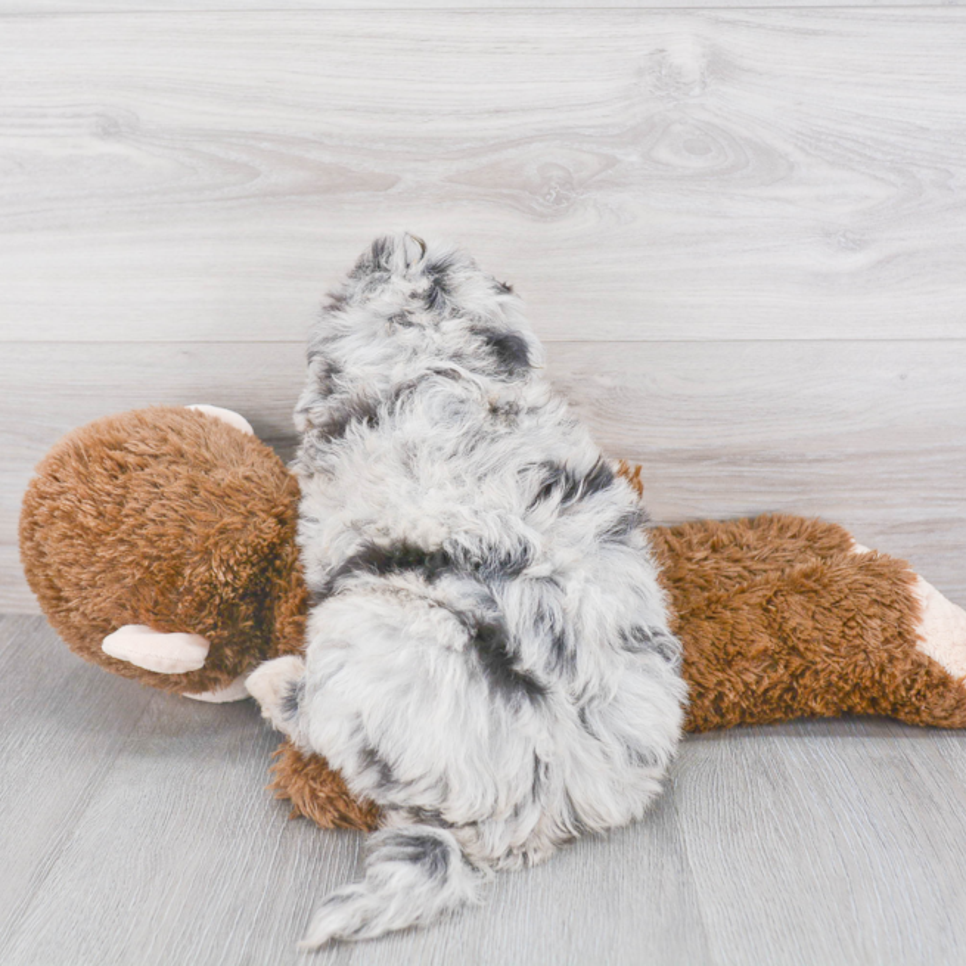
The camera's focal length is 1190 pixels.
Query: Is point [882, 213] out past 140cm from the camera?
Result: Nope
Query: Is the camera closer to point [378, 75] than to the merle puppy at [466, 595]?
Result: Nope
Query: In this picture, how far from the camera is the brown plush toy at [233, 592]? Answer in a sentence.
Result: I'd estimate 50.6cm.
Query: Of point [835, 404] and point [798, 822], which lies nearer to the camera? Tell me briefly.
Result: Going with point [798, 822].
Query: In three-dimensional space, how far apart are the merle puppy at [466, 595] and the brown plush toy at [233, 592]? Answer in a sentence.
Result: I get 11.1cm.
